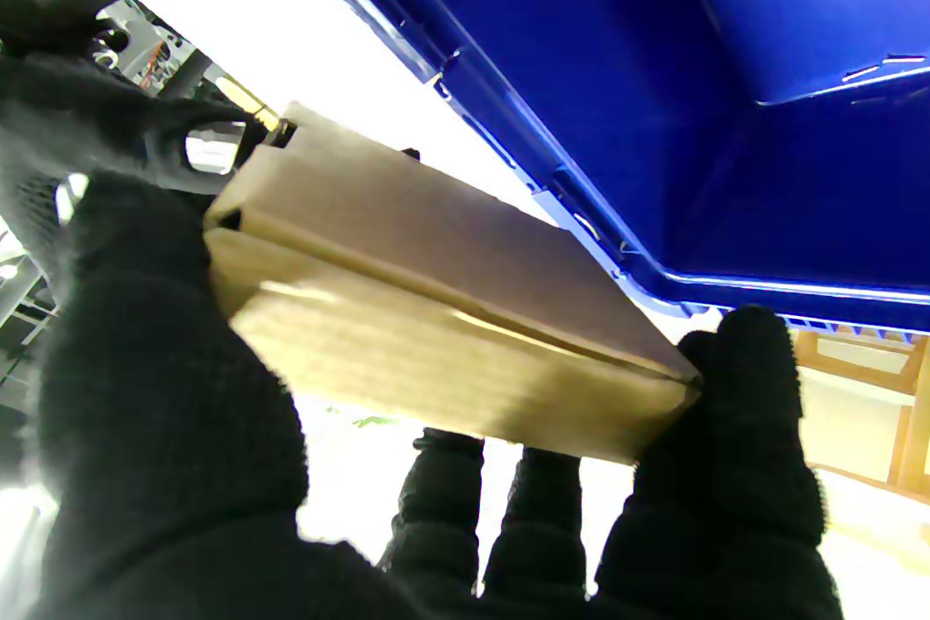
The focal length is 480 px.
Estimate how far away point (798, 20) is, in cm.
24.6
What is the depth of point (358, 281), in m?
0.080
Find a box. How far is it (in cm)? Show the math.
Pixel: (431, 341)
Edge pixels: (212, 207), (668, 424)
Size in the image = √((668 − 212)² + (424 − 207)²) = 505 px
Physical size ≈ 9.9 cm
Distance from the camera = focal length × physical size ÷ size in the image = 480 × 9.9 ÷ 505 = 9.4 cm
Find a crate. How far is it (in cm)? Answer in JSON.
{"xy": [851, 164], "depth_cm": 24.1}
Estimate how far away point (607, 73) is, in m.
0.240
